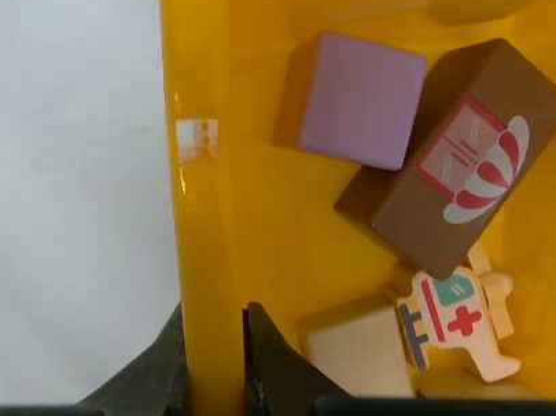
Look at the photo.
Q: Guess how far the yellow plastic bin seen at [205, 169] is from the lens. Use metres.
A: ~0.10 metres
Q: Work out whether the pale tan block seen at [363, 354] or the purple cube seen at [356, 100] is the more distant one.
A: The pale tan block
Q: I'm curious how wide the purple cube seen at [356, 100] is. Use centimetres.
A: ~3 centimetres
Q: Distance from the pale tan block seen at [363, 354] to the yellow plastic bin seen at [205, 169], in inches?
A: ~5 inches
